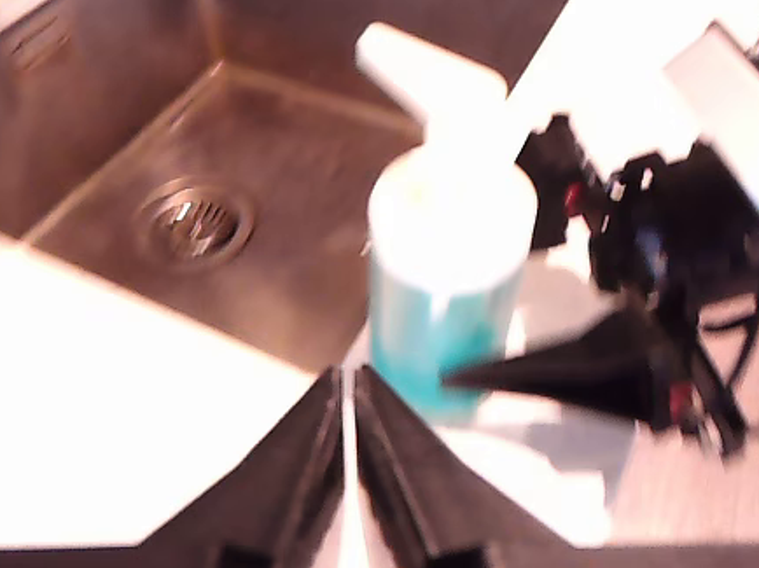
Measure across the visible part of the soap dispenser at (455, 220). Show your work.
Actual span ≈ 5.8 cm
Edge pixels: (370, 225), (534, 217)
Apparent span = √((534 − 370)² + (225 − 217)²) = 164 px
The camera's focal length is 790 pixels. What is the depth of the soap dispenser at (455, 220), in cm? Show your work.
Depth = focal length × actual span / apparent span = 790 × 5.8 / 164 = 27.9 cm
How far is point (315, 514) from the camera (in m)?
0.095
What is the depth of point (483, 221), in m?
0.274
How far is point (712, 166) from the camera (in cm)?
31.1
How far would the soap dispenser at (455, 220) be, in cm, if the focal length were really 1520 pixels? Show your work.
Depth = focal length × actual span / apparent span = 1520 × 5.8 / 164 = 53.8 cm
